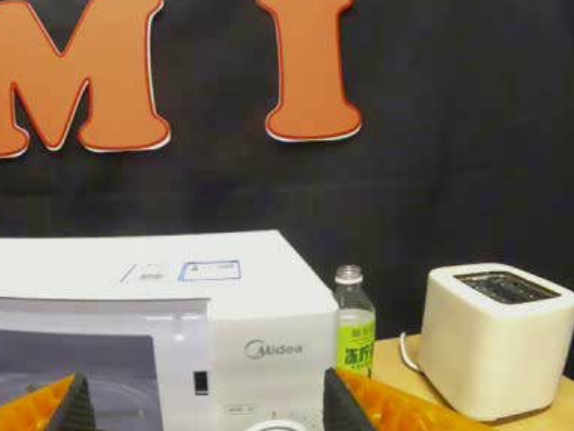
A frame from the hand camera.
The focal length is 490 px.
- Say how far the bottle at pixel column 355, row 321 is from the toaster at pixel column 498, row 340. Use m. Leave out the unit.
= 0.157
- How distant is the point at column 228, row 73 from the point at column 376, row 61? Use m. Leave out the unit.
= 0.246
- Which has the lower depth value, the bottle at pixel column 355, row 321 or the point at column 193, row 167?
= bottle at pixel column 355, row 321
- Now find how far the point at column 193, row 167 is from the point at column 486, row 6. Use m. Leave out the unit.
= 0.634
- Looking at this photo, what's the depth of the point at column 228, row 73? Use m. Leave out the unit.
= 0.708
